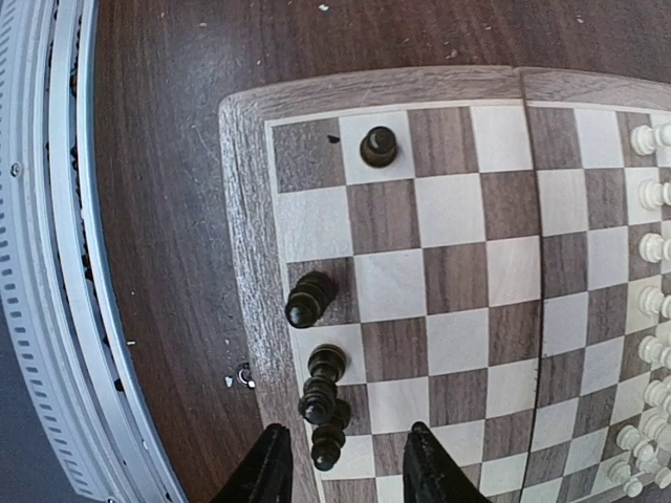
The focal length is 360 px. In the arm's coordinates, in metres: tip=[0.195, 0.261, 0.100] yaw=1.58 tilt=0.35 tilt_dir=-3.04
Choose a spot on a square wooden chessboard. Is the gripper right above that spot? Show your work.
Square wooden chessboard: at (246, 262)
Going straight down, the gripper lands at: (350, 357)
Gap right in the picture ≈ -0.047 m
Gap up in the picture ≈ 0.044 m
Picture right, in the arm's axes = (cos(yaw), sin(yaw)) = (cos(1.58), sin(1.58)) = (-0.009, 1.000)
Picture up, in the arm's axes = (-sin(yaw), cos(yaw)) = (-1.000, -0.009)
Move = gap right · picture right + gap up · picture up = -0.047 · (-0.009, 1.000) + 0.044 · (-1.000, -0.009) = (-0.044, -0.047) m
New position = tip + move = (0.195, 0.261) + (-0.044, -0.047) = (0.151, 0.214) m
Length of the move = √((-0.044)² + (-0.047)²) = 0.064 m
Lined up (within 0.02 m)? 0.064 ≥ 0.02, so no
